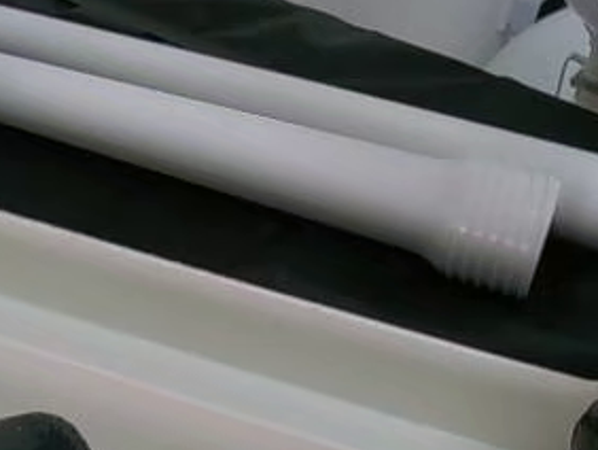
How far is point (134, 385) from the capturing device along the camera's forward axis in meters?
0.230

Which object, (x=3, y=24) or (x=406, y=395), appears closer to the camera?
(x=406, y=395)

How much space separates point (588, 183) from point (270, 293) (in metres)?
0.159

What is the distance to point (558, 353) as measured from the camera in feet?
1.010

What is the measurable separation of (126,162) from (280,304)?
14.3 cm

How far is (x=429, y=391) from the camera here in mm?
265

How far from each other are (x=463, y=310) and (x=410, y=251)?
0.039 m

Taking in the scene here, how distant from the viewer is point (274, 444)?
0.226 meters

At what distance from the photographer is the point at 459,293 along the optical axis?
0.330 metres

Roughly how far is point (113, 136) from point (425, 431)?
19.1 cm

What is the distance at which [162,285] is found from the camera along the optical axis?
27.5 centimetres

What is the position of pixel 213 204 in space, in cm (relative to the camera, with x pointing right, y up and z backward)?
(-3.7, 0.7, -36.3)

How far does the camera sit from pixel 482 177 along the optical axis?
32.8cm

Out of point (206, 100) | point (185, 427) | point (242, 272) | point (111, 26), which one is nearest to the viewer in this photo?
point (185, 427)

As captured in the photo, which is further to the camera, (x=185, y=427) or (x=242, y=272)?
(x=242, y=272)

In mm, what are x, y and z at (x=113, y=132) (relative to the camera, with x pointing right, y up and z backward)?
(-80, 39, -371)

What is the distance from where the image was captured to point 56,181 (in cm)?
36.1

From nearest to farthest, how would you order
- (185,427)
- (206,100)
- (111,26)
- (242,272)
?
(185,427) < (242,272) < (206,100) < (111,26)

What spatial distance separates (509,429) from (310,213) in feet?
0.438

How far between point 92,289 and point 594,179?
0.208m

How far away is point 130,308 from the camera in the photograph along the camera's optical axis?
0.278 metres

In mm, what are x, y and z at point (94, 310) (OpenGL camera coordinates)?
(-68, -29, -280)

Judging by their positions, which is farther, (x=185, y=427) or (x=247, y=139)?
(x=247, y=139)
